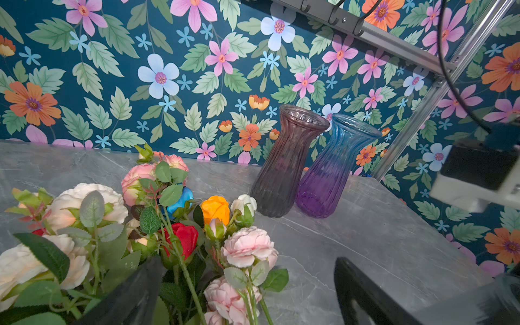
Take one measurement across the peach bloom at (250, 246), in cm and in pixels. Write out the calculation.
True span ≈ 6.5 cm
Endpoints: (223, 246), (273, 247)
Apparent span = √((273 − 223)² + (247 − 246)²) = 50 px
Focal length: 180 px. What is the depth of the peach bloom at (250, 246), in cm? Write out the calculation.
Distance = focal length × true span / apparent span = 180 × 6.5 / 50 = 23.4 cm
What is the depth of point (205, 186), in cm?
43.3
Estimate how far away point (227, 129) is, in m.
0.527
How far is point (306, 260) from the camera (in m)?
0.344
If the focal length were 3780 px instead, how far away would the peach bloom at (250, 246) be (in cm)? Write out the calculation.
Distance = focal length × true span / apparent span = 3780 × 6.5 / 50 = 491.4 cm
